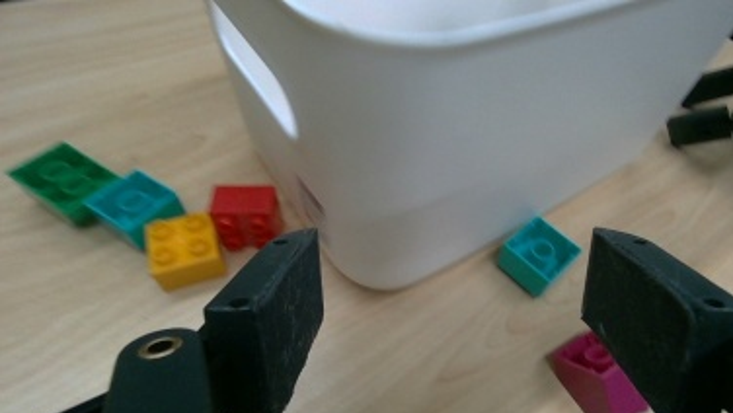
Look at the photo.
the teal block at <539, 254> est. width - 3.0 centimetres
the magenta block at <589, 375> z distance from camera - 18.7 centimetres
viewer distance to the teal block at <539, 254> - 23.8 centimetres
